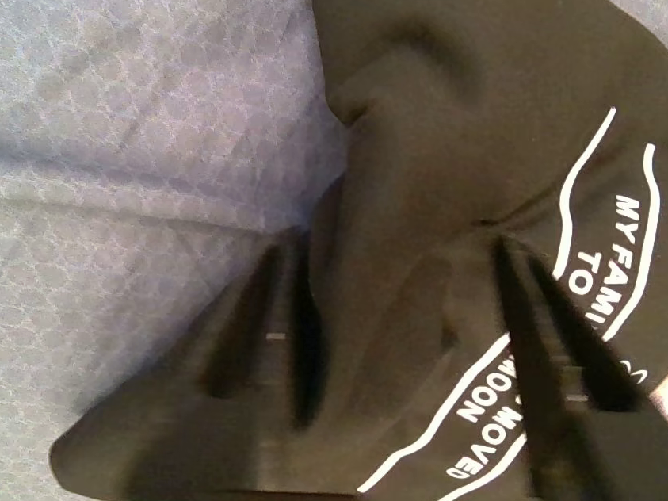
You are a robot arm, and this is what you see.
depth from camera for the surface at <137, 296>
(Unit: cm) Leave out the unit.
14.5

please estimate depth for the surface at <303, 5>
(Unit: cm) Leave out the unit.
13.4

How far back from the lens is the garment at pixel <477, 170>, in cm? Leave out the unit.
11.6

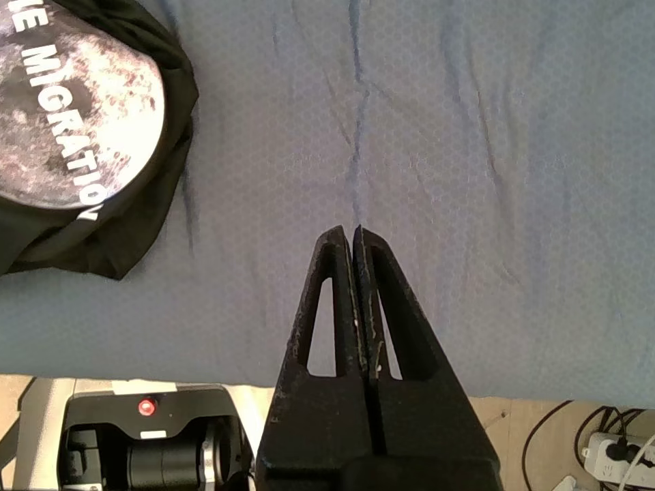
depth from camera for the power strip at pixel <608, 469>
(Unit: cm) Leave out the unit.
87.0

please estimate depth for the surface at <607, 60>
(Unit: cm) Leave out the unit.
31.9

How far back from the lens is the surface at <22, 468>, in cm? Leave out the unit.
71.7

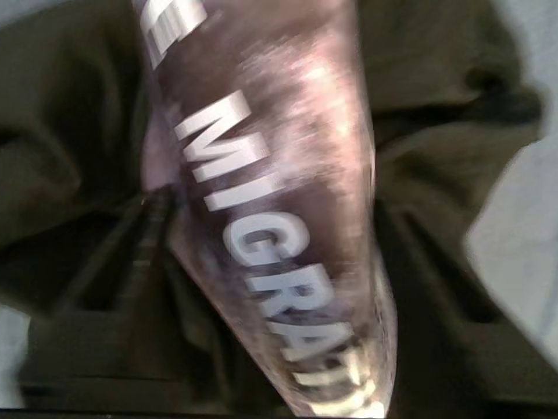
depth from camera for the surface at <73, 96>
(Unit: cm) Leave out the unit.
10.9

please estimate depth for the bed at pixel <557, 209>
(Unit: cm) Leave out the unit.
31.5

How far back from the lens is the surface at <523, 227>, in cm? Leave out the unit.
30.5

